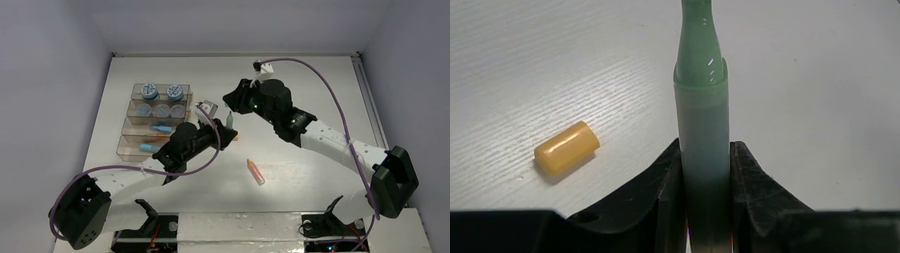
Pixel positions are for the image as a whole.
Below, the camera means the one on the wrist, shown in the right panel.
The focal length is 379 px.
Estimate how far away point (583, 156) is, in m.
0.27
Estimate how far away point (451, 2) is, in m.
0.28
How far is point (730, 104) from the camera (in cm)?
36.3
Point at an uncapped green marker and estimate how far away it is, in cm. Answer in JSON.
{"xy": [701, 110], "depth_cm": 10.3}
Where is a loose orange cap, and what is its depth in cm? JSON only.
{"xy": [566, 148], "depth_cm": 26.1}
